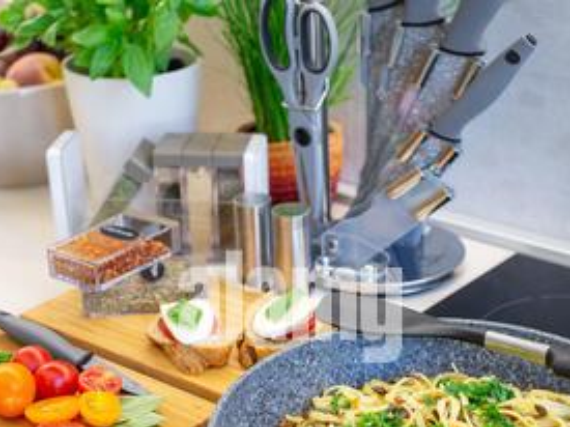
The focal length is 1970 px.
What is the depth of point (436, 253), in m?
1.641
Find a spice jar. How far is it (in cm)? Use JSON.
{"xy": [112, 251], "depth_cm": 156.6}
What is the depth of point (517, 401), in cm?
137.2
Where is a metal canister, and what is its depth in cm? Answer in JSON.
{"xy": [253, 237], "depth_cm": 159.7}
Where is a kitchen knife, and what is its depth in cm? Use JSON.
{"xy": [57, 347], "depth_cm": 148.6}
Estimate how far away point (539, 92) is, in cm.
162.8
